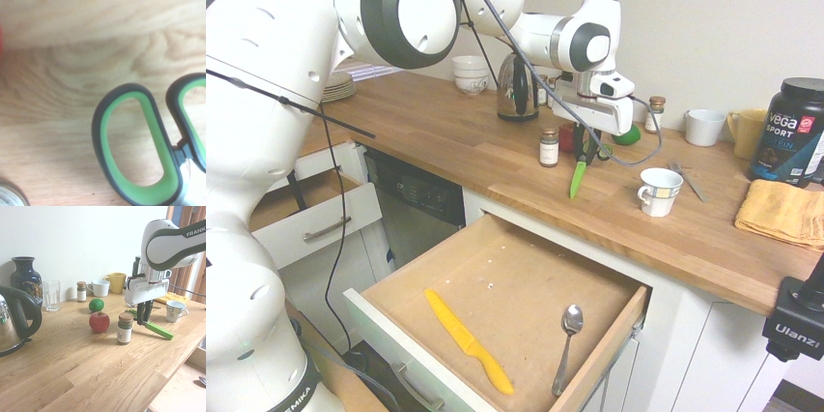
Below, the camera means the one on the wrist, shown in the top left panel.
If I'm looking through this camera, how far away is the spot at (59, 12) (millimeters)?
181 millimeters
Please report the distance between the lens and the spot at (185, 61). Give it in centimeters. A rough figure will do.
18 centimeters
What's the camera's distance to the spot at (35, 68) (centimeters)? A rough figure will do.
19 centimeters
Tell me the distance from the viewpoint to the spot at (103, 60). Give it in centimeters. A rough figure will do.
18 centimeters
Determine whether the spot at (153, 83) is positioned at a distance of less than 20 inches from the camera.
yes
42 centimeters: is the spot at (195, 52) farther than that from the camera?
no
